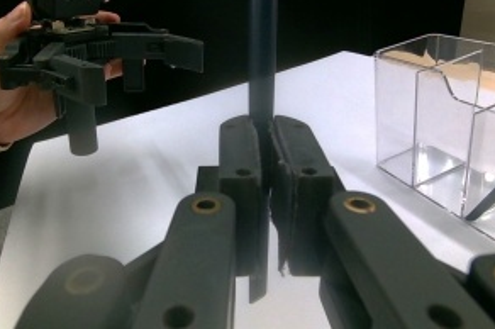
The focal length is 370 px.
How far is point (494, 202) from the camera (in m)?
0.217
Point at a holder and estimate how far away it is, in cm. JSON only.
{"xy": [441, 78], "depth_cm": 22.3}
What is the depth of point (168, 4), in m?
0.953
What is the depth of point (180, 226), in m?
0.063
